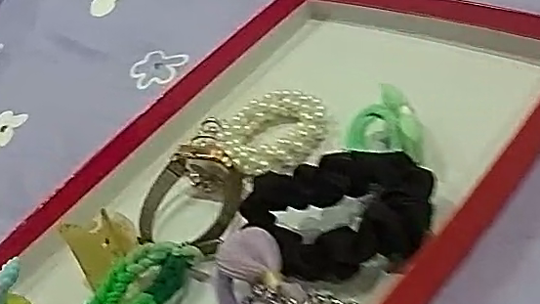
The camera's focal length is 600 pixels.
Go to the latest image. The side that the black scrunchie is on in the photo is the right.
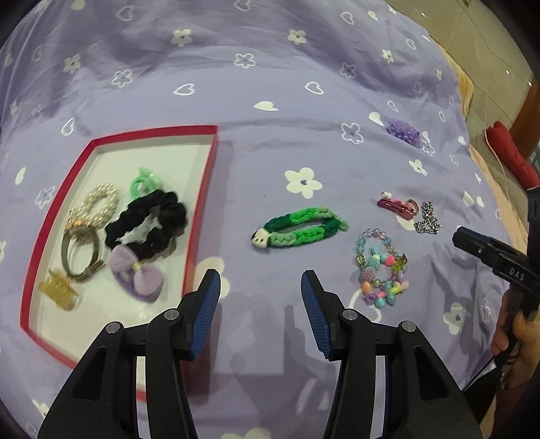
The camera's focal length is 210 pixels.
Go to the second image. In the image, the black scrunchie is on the left.
